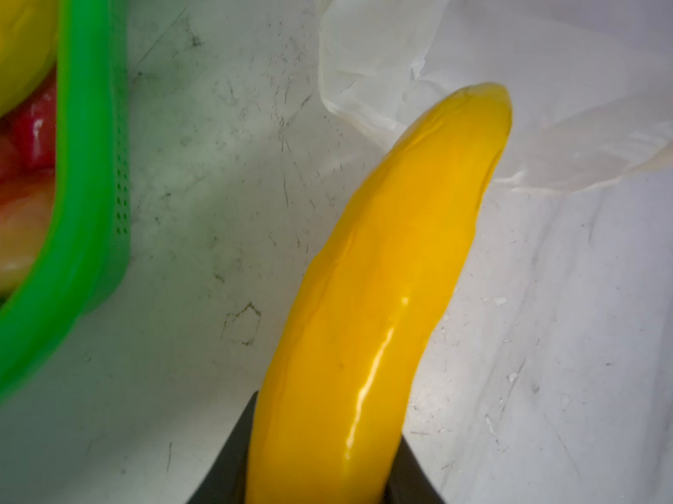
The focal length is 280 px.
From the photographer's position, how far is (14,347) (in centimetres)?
6.9

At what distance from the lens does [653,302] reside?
0.24 m

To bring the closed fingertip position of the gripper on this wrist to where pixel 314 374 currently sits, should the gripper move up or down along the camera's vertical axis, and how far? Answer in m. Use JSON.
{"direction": "up", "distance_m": 0.027}

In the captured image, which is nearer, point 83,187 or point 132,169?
point 83,187

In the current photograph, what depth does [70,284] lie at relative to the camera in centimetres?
7.5

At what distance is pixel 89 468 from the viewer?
13.9 centimetres

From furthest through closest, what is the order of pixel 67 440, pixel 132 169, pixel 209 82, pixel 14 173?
pixel 209 82 → pixel 132 169 → pixel 67 440 → pixel 14 173

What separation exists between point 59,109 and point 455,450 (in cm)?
24.4

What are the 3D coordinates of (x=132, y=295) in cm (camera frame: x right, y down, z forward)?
(-11.8, 2.3, 15.7)

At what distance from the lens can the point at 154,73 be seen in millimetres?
184

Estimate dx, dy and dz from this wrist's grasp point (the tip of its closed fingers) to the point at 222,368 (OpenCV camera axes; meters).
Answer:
(-0.059, 0.013, 0.067)

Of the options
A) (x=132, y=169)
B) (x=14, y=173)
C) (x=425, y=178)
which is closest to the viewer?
(x=425, y=178)

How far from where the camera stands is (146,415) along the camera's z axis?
0.487 feet

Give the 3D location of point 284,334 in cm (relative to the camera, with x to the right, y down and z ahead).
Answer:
(-1.2, 1.7, 6.4)

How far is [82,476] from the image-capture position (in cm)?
13.8

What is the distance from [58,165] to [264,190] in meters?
0.11

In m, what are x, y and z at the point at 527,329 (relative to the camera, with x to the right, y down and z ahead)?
(0.133, 0.051, 0.210)

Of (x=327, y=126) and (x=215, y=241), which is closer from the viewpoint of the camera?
(x=215, y=241)

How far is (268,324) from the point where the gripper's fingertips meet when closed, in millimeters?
85

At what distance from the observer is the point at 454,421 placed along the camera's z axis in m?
0.19

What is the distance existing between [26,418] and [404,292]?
0.665ft

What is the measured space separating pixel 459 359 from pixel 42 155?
0.25 metres

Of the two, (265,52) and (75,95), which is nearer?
(75,95)

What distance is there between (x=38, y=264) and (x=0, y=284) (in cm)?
4.7

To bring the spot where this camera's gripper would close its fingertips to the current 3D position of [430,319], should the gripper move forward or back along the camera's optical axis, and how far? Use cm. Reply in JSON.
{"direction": "back", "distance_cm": 3.0}

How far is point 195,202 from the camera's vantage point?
174 mm

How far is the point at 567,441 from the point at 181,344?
0.26 m
